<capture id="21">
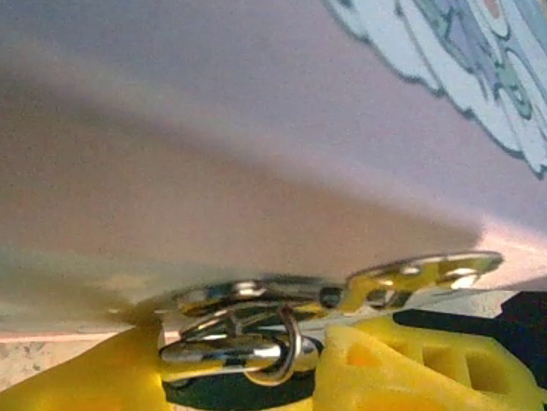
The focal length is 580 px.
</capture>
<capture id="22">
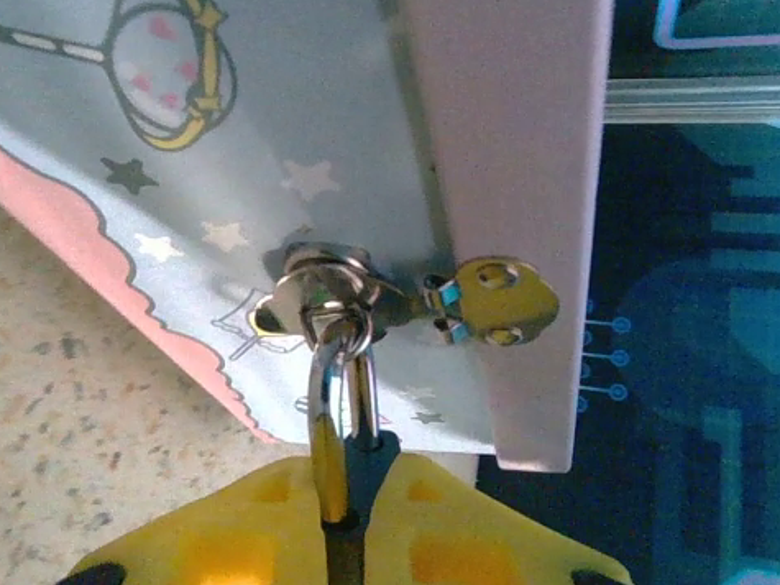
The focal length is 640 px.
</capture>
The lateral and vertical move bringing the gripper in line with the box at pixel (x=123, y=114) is 2 centimeters left and 6 centimeters up.
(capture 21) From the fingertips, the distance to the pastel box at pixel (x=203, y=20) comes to 7 centimeters.
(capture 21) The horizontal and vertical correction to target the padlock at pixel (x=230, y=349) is 0 centimeters left and 1 centimeter up.
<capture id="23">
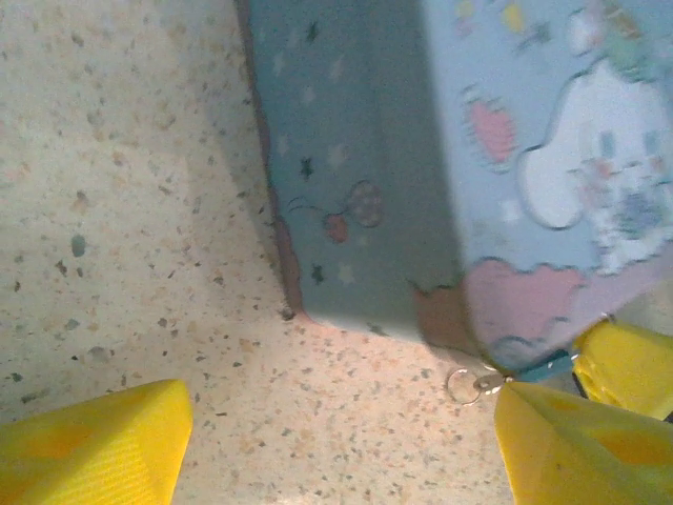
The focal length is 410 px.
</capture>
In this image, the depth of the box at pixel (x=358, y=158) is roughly 9 centimeters.
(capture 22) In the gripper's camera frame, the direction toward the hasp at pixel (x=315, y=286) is up.
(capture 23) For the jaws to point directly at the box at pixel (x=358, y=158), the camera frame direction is up.
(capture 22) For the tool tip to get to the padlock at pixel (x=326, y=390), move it 0 centimeters left, 2 centimeters up and 0 centimeters back.
